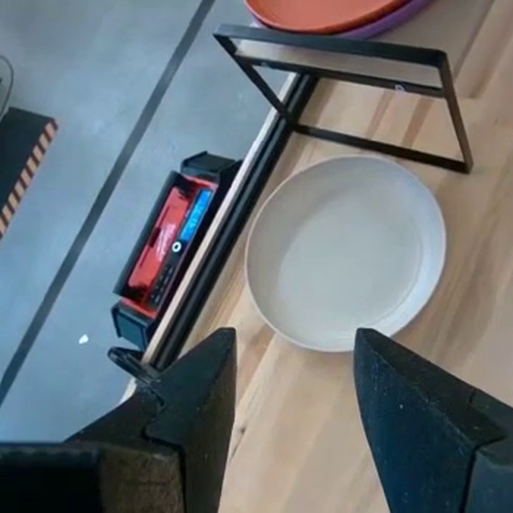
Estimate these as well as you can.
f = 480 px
Current distance from fingertips to the white plate @ [345, 251]?
1. 151.5cm
2. 76.3cm
3. 300.7cm
4. 38.4cm
4.
